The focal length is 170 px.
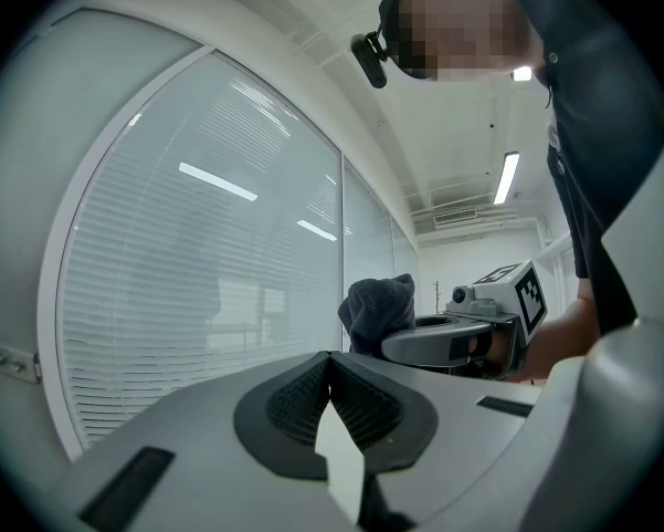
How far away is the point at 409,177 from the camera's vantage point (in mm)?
2509

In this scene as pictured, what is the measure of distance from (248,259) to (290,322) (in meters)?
0.288

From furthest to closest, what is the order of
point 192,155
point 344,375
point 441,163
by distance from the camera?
point 441,163, point 192,155, point 344,375

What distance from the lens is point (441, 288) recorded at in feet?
9.467

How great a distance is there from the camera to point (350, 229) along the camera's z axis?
1.095m

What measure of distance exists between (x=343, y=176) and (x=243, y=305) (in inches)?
40.56

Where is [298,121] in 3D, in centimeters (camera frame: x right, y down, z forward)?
(-19.1, -86.3, 80.8)

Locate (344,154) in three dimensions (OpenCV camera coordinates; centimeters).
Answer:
(9.7, -87.0, 116.8)

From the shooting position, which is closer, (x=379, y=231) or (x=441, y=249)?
(x=379, y=231)

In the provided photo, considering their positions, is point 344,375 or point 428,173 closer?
point 344,375

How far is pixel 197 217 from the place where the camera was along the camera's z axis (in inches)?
15.70

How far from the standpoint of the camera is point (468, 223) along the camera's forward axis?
2610mm

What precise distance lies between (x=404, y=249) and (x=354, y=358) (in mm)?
2411

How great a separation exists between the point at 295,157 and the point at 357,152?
92.6 cm

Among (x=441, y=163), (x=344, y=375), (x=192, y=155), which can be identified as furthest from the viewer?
(x=441, y=163)

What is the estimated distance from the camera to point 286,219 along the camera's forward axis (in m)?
0.674

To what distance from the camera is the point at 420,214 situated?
120.10 inches

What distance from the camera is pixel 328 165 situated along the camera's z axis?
984mm

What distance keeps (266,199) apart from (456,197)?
11.458ft

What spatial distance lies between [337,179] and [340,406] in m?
1.167

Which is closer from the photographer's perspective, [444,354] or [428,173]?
[444,354]

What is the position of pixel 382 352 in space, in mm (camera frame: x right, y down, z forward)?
(40, 67, 119)

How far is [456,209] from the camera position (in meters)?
2.665
